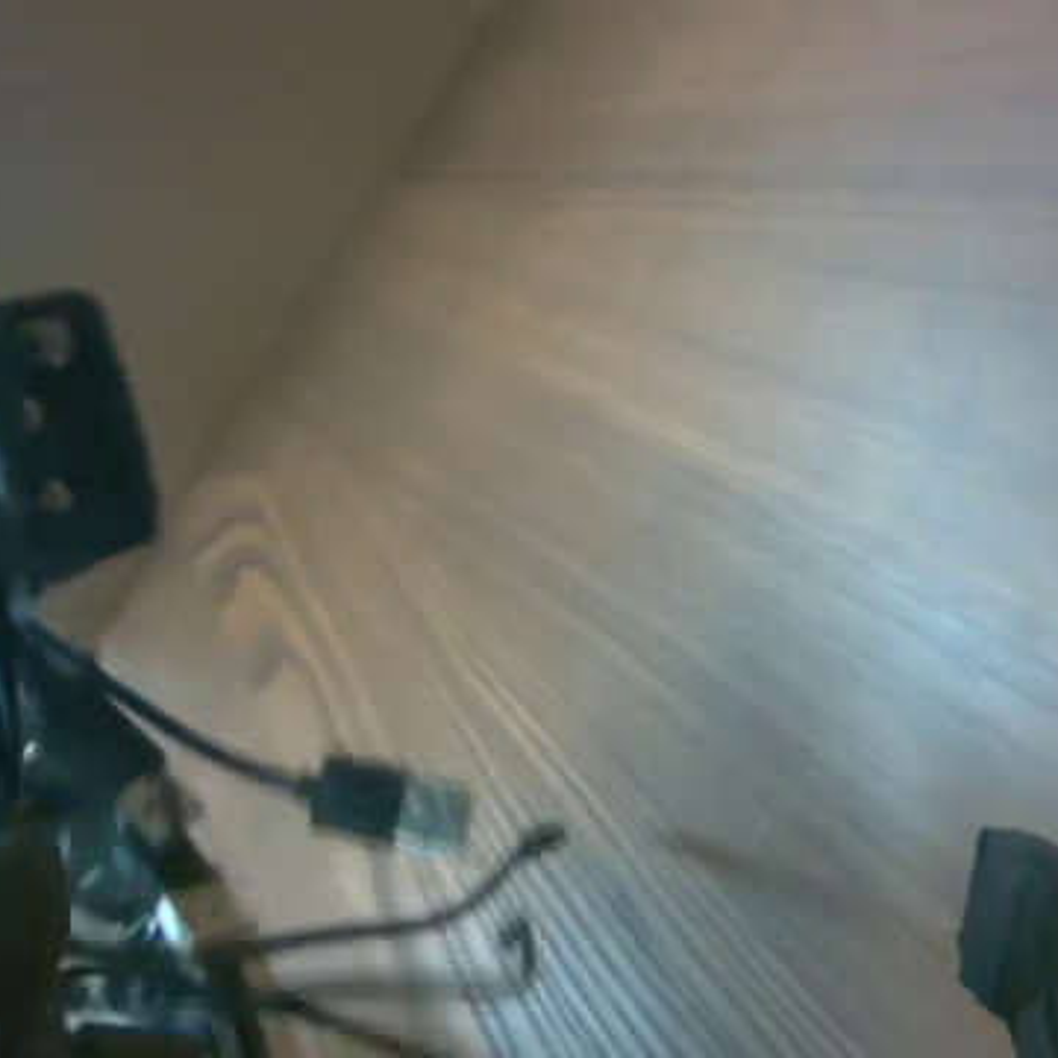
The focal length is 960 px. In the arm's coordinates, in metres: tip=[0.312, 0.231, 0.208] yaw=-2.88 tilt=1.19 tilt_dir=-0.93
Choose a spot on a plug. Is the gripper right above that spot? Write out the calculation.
Plug: pixel (386, 794)
Going straight down, the gripper lands: right of the picture
Error right in the picture ≈ -0.070 m
Error up in the picture ≈ 0.034 m
Picture right, in the arm's axes = (cos(yaw), sin(yaw)) = (cos(-2.88), sin(-2.88)) = (-0.966, -0.259)
Picture up, in the arm's axes = (-sin(yaw), cos(yaw)) = (0.259, -0.966)
Move = error right × picture right + error up × picture up = -0.070 × (-0.966, -0.259) + 0.034 × (0.259, -0.966) = (0.076, -0.015) m
Goal = tip + move = (0.312, 0.231) + (0.076, -0.015) = (0.388, 0.216) m
Distance to move = √(0.076² + (-0.015)²) = 0.077 m
Lined up (within 0.02 m)? 0.077 ≥ 0.02, so no
